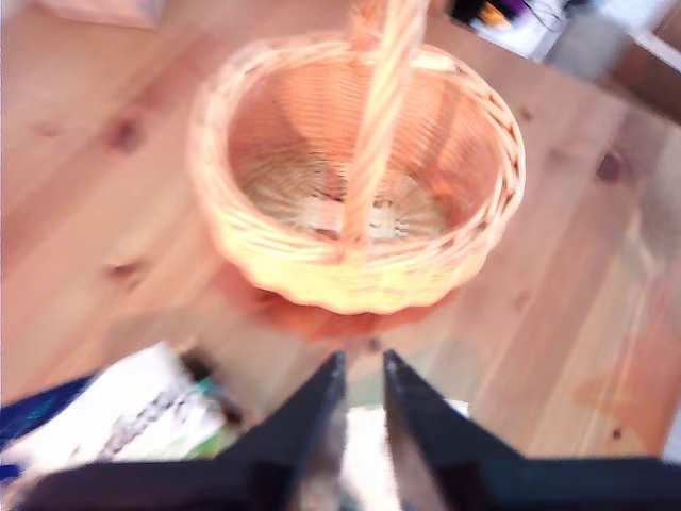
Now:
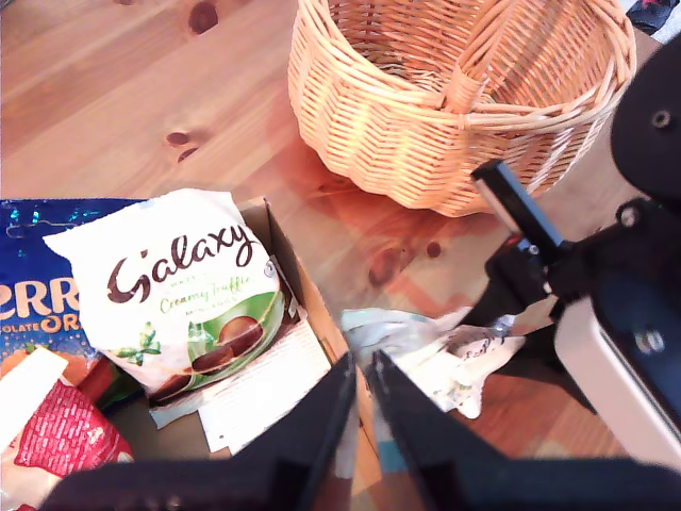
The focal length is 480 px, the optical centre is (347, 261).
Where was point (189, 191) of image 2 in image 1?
[119, 374]
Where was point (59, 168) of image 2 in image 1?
[13, 325]
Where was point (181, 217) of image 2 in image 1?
[112, 409]
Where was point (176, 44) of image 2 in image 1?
[106, 171]
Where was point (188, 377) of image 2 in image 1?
out of view
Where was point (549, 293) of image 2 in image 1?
hidden
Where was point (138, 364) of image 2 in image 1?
out of view
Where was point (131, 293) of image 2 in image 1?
hidden
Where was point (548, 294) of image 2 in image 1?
hidden
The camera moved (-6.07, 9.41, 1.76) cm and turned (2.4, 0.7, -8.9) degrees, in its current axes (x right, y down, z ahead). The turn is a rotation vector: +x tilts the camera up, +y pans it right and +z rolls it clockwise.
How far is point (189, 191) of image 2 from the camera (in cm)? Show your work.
In image 1: (119, 374)
Lens distortion: small
Corrected for the turn = (119, 374) rotated by (-2.4, -0.7, 8.9) degrees = (93, 358)
Shift in y = 358 - 191 = 167 px
Pixels from centre = 358 - 261 = 97 px
Depth = (focal length * move down - pixels from centre * move ahead) / shift = (480 * 9.41 - 97 * 1.76) / 167 = (4516.8 - 170.72) / 167 = 4346.08 / 167 = 26.0 cm
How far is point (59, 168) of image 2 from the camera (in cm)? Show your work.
In image 1: (13, 325)
Lens distortion: small
Corrected for the turn = (13, 325) rotated by (-2.4, -0.7, 8.9) degrees = (-5, 292)
Shift in y = 292 - 168 = 124 px
Pixels from centre = 292 - 261 = 31 px
Depth = (focal length * move down - pixels from centre * move ahead) / shift = (480 * 9.41 - 31 * 1.76) / 124 = (4516.8 - 54.56) / 124 = 4462.24 / 124 = 36.0 cm
